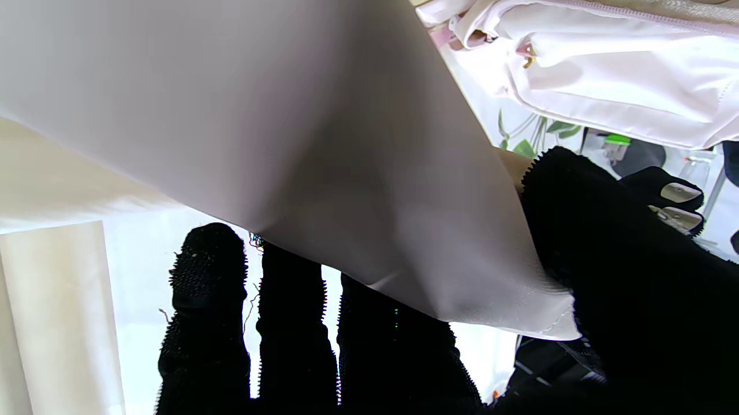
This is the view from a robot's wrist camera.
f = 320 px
| the spot at <61, 257> depth from viewpoint | 33.8 centimetres |
| the spot at <133, 217> camera distance | 36.7 centimetres |
| the spot at <37, 252> z-depth | 32.5 centimetres |
| how much farther the spot at <484, 355> is than the spot at <62, 166> | 77.8 centimetres |
